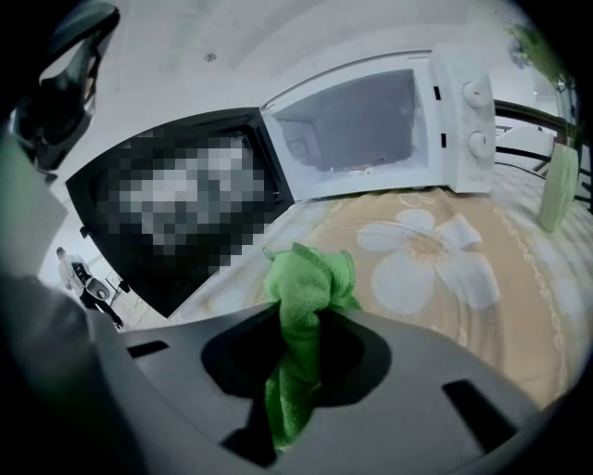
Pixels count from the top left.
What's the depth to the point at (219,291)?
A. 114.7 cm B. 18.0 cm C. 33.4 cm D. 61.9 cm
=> B. 18.0 cm
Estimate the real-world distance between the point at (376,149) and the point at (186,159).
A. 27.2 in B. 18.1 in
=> B. 18.1 in
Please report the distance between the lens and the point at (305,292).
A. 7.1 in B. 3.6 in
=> B. 3.6 in
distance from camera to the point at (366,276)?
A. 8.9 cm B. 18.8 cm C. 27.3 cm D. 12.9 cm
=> D. 12.9 cm
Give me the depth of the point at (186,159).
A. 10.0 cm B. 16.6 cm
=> B. 16.6 cm
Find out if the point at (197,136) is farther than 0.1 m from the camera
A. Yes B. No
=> A. Yes
